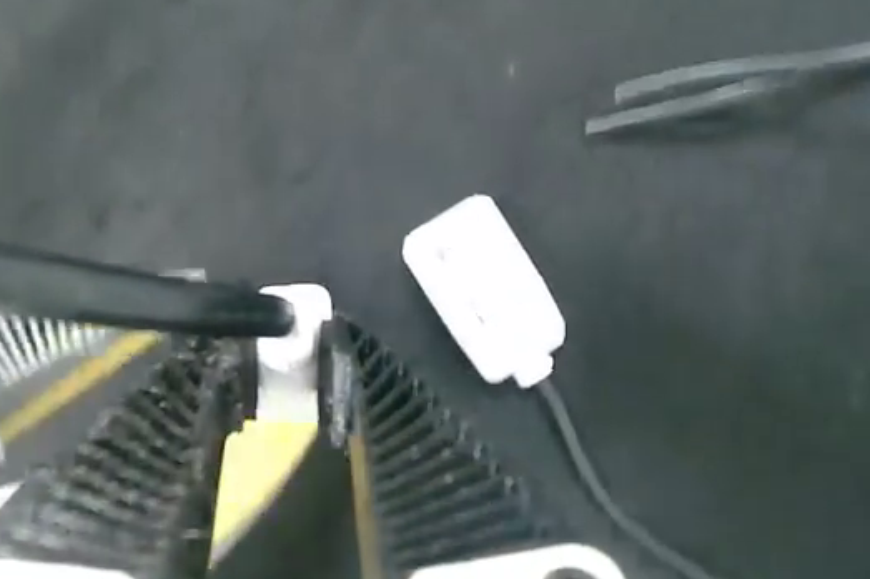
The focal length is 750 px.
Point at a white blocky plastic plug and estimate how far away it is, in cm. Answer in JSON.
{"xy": [479, 278], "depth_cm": 21.8}
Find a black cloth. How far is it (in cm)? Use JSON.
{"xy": [232, 62], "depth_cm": 24.7}
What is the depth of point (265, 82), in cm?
24.6
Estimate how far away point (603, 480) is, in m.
0.234
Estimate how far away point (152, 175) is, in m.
0.249
